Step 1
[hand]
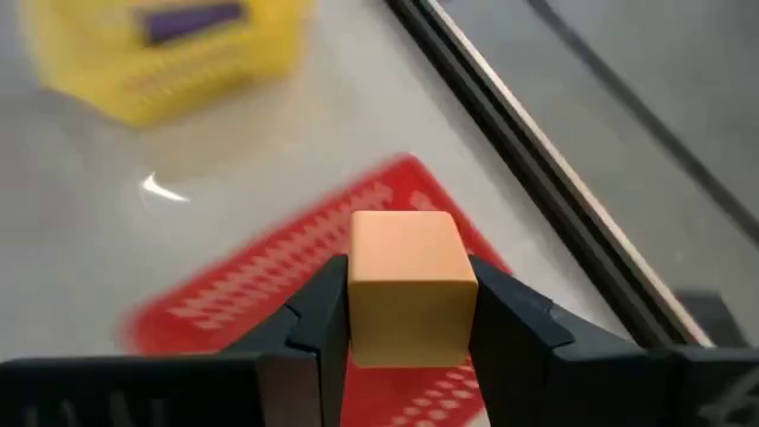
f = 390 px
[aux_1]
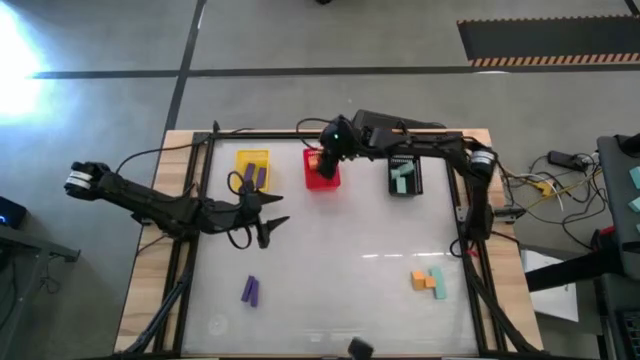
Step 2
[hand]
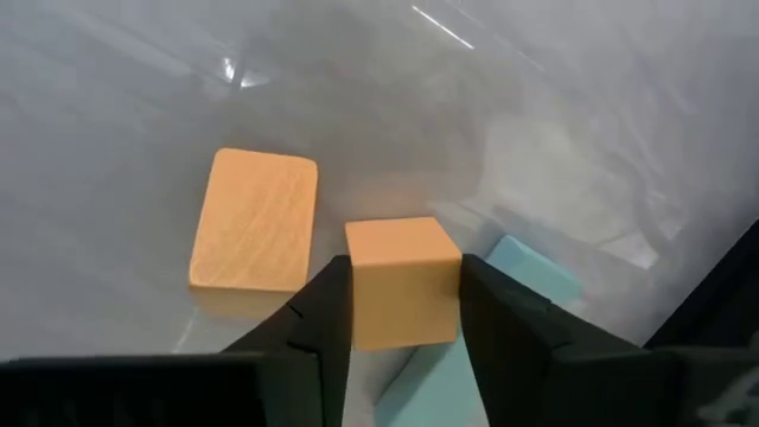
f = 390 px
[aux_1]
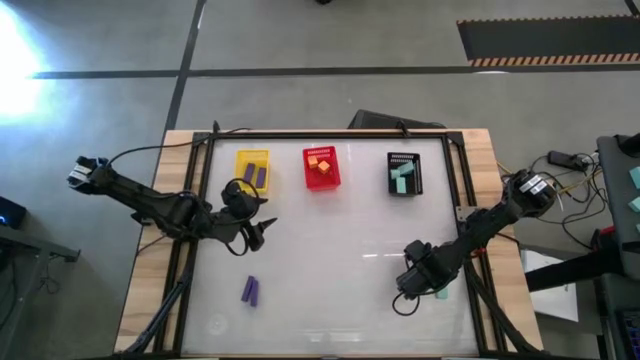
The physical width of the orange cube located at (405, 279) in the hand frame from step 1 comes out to 1.1 inches.
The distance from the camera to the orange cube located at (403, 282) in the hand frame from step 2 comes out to 3.9 inches.
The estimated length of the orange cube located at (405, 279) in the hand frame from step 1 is 1.6 inches.
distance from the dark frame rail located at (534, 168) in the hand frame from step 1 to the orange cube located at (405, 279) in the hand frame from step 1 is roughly 7.4 inches
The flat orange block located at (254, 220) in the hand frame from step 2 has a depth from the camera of 4.0 inches.
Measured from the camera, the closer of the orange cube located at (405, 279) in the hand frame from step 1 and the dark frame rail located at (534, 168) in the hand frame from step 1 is the orange cube.
